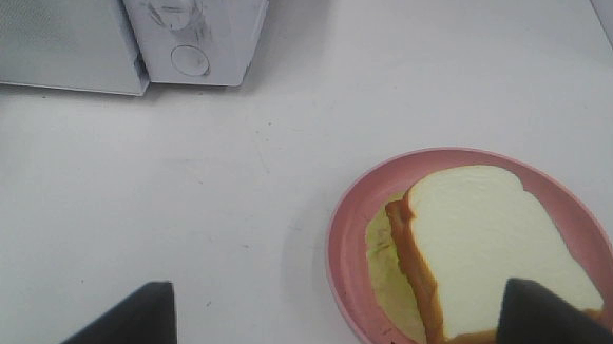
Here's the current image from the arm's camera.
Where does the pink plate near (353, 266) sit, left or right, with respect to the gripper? right
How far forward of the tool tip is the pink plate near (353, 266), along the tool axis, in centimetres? 24.7 cm
